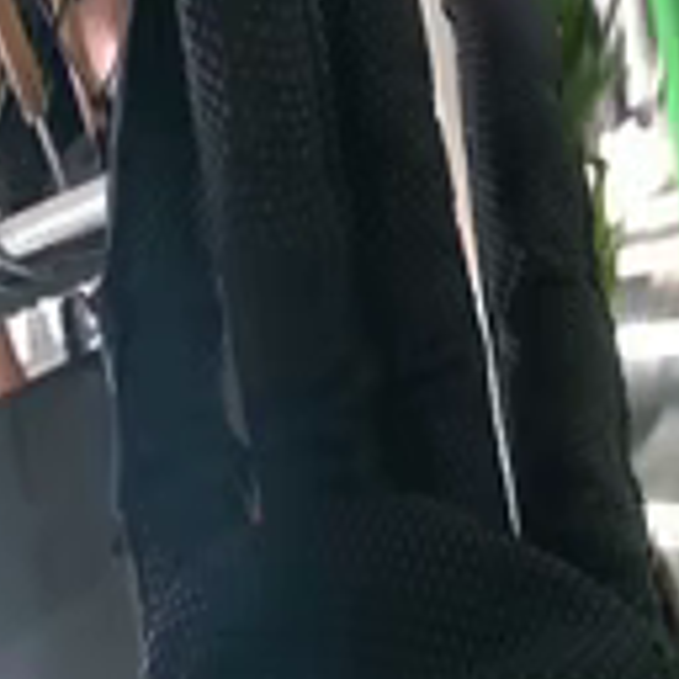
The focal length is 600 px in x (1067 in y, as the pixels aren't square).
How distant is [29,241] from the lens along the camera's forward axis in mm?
704

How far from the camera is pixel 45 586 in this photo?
2.352 feet

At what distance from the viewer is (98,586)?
742 millimetres

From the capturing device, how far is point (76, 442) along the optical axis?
74.0 centimetres

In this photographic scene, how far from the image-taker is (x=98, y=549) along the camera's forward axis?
744mm

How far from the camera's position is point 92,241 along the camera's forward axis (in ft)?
2.37
